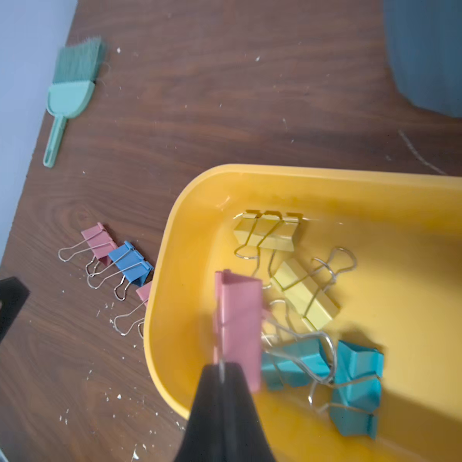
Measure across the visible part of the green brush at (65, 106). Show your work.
Actual size ≈ 21.8 cm
Edges: (47, 166), (85, 41)
Size in pixels = √((85 − 47)² + (166 − 41)²) = 131 px
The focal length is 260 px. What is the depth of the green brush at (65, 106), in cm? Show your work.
Distance from the camera = focal length × actual size ÷ size in pixels = 260 × 21.8 ÷ 131 = 43.3 cm
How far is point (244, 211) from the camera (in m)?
0.24
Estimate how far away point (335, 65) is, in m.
0.24
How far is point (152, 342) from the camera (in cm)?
20.0
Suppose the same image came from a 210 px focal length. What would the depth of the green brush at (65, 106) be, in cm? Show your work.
Distance from the camera = focal length × actual size ÷ size in pixels = 210 × 21.8 ÷ 131 = 34.9 cm
